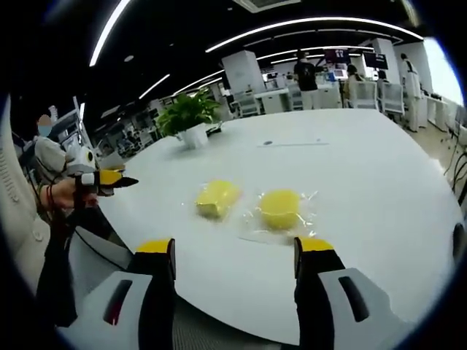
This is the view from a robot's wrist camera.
**Depth to the squarish block near (217, 199), please. Answer in inches. Leave out the unit.**
13.7

**Depth to the round block near (281, 208), please. Answer in inches. Leave out the unit.**
10.4

**Depth to the potted plant, please. Answer in inches. Leave out the unit.**
30.7

**What's the grasp width for the squarish block near (217, 199) (inches)? Leave out the unit.**
3.4

**The squarish block near (217, 199) to the potted plant near (190, 117), how far (inches)? Leave out the unit.**
23.6

